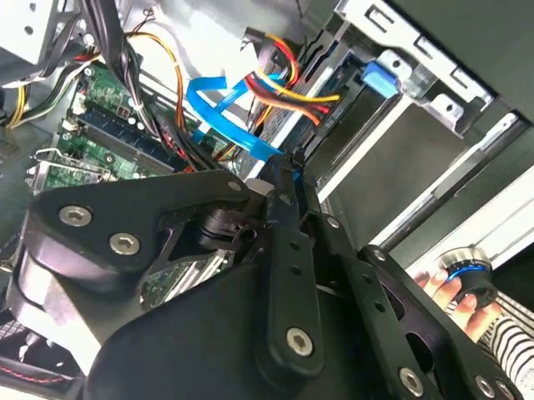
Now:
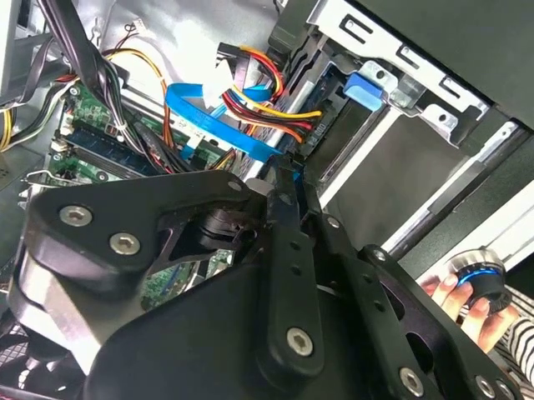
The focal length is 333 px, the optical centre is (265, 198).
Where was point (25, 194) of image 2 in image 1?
[32, 171]
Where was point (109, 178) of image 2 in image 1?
[116, 161]
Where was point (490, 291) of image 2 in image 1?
[477, 286]
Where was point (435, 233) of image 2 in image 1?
[436, 216]
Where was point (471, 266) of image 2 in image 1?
[460, 262]
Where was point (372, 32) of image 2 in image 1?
[393, 22]
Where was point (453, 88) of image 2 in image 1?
[462, 79]
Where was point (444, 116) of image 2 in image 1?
[451, 106]
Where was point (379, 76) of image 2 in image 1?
[395, 65]
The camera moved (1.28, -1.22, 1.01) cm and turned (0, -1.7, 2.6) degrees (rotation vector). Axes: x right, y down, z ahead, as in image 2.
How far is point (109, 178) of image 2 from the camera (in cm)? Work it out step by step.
Match in image 1: (116, 161)
Lens distortion: small
With the camera's turn undone = (116, 161) rotated by (0, 1.7, -2.6) degrees = (126, 168)
Shift in x = 126 - 109 = 17 px
Pixels from centre = 126 - 265 = -139 px
Depth = (focal length * move right - pixels from centre * move ahead) / shift = (333 * 1.28 - (-139) * 1.01) / 17 = (426.24 - (-140.39)) / 17 = 566.63 / 17 = 33.3 cm
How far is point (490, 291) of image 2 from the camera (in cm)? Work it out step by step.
Match in image 1: (477, 286)
Lens distortion: small
With the camera's turn undone = (477, 286) rotated by (0, 1.7, -2.6) degrees = (495, 278)
Shift in y = 278 - 291 = -13 px
Pixels from centre = 278 - 198 = 80 px
Depth = (focal length * move down - pixels from centre * move ahead) / shift = (333 * (-1.22) - 80 * 1.01) / (-13) = (-406.26 - 80.8) / (-13) = -487.06 / (-13) = 37.5 cm
